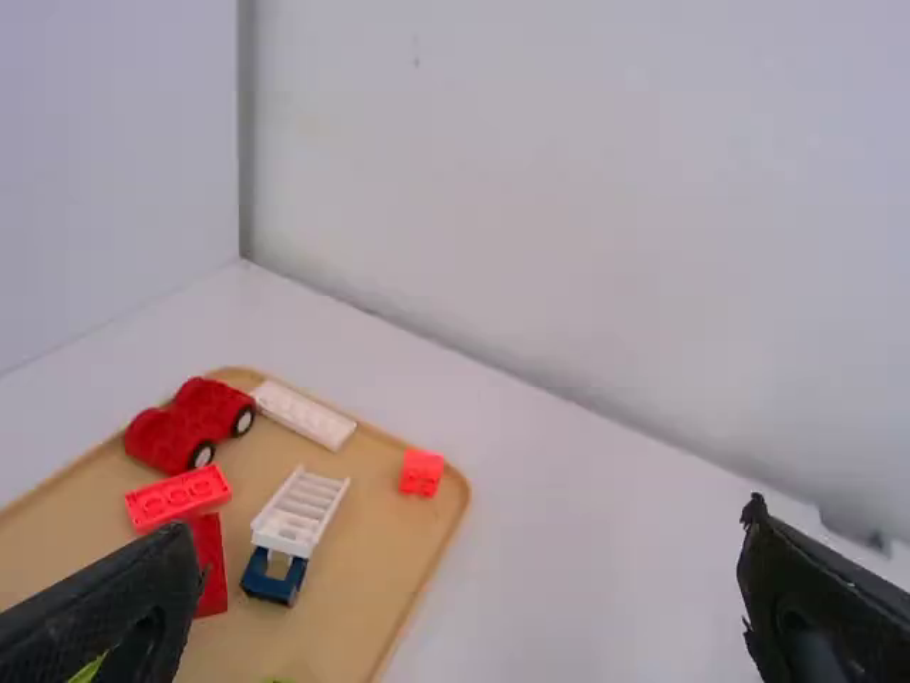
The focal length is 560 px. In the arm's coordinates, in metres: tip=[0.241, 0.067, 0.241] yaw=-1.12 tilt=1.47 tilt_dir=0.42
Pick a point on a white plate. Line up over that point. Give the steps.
White plate: pixel (303, 413)
Going straight down, the gripper lands: below the picture
Gap right in the picture ≈ -0.089 m
Gap up in the picture ≈ 0.322 m
Picture right, in the arm's axes = (cos(yaw), sin(yaw)) = (cos(-1.12), sin(-1.12)) = (0.436, -0.900)
Picture up, in the arm's axes = (-sin(yaw), cos(yaw)) = (0.900, 0.436)
Move = gap right × picture right + gap up × picture up = -0.089 × (0.436, -0.900) + 0.322 × (0.900, 0.436) = (0.251, 0.220) m
New position = tip + move = (0.241, 0.067) + (0.251, 0.220) = (0.492, 0.287) m
Length of the move = √(0.251² + 0.220²) = 0.334 m
Lined up before the move (within 0.02 m)? 0.334 ≥ 0.02, so no
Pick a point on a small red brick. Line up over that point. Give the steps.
Small red brick: pixel (421, 474)
Going straight down, the gripper lands: below the picture
Gap right in the picture ≈ 0.019 m
Gap up in the picture ≈ 0.261 m
Picture right, in the arm's axes = (cos(yaw), sin(yaw)) = (cos(-1.12), sin(-1.12)) = (0.436, -0.900)
Picture up, in the arm's axes = (-sin(yaw), cos(yaw)) = (0.900, 0.436)
Move = gap right × picture right + gap up × picture up = 0.019 × (0.436, -0.900) + 0.261 × (0.900, 0.436) = (0.243, 0.097) m
New position = tip + move = (0.241, 0.067) + (0.243, 0.097) = (0.484, 0.164) m
Length of the move = √(0.243² + 0.097²) = 0.262 m
Lined up before the move (within 0.02 m)? 0.262 ≥ 0.02, so no
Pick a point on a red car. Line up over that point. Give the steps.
Red car: pixel (191, 424)
Going straight down, the gripper lands: below the picture
Gap right in the picture ≈ -0.163 m
Gap up in the picture ≈ 0.269 m
Picture right, in the arm's axes = (cos(yaw), sin(yaw)) = (cos(-1.12), sin(-1.12)) = (0.436, -0.900)
Picture up, in the arm's axes = (-sin(yaw), cos(yaw)) = (0.900, 0.436)
Move = gap right × picture right + gap up × picture up = -0.163 × (0.436, -0.900) + 0.269 × (0.900, 0.436) = (0.171, 0.264) m
New position = tip + move = (0.241, 0.067) + (0.171, 0.264) = (0.412, 0.331) m
Length of the move = √(0.171² + 0.264²) = 0.315 m
Lined up before the move (within 0.02 m)? 0.315 ≥ 0.02, so no
